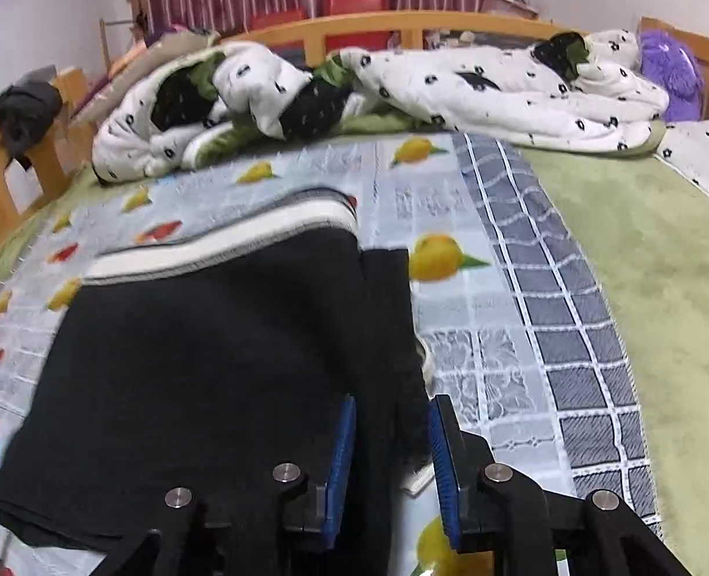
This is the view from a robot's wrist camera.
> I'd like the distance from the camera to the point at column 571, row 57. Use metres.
0.61 metres
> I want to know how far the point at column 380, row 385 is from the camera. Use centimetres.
14 centimetres
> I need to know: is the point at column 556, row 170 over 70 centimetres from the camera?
No
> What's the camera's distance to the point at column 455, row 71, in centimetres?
67 centimetres
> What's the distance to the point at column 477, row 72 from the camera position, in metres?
0.68 metres
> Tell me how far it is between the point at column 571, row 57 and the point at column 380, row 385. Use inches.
36 inches
